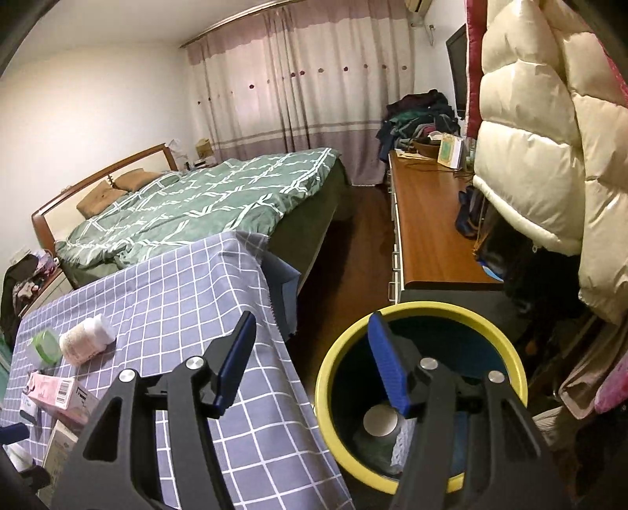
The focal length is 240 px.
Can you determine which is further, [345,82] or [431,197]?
[345,82]

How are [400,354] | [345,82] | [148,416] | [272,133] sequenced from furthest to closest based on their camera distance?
[272,133], [345,82], [400,354], [148,416]

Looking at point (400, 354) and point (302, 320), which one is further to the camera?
point (302, 320)

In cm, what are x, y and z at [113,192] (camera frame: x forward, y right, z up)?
(165.3, -187.7, 61.0)

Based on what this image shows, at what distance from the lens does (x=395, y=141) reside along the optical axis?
1.733 meters

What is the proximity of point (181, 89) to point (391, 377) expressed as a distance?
3.814m

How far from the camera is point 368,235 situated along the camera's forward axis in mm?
1869

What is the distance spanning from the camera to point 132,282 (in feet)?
1.008

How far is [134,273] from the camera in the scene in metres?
0.319

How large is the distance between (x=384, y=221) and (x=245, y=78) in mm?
2420

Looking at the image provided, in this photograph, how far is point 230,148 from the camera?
2.867 meters

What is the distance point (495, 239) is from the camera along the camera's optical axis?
0.436 m

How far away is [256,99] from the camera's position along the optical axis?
8.057 feet

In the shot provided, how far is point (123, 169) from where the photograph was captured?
187.0 cm

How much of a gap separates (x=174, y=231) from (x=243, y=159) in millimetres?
2318

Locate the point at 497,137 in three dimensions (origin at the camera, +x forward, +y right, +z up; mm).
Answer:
(239, 271, 175)

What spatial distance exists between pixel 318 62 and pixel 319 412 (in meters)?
2.974

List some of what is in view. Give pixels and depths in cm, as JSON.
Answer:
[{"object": "wooden desk", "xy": [428, 232], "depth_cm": 66.1}, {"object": "green bed", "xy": [204, 204], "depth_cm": 115.8}, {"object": "round white lid", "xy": [379, 422], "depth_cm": 28.6}, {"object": "yellow-rimmed bin", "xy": [420, 314], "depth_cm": 28.2}]
